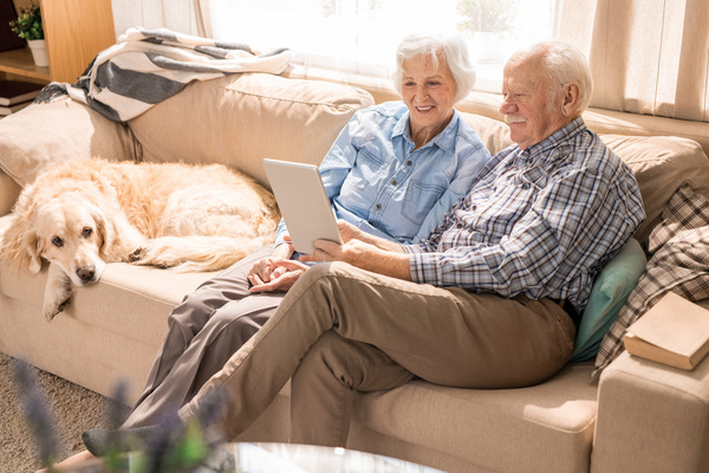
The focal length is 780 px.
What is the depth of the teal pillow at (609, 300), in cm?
187.0
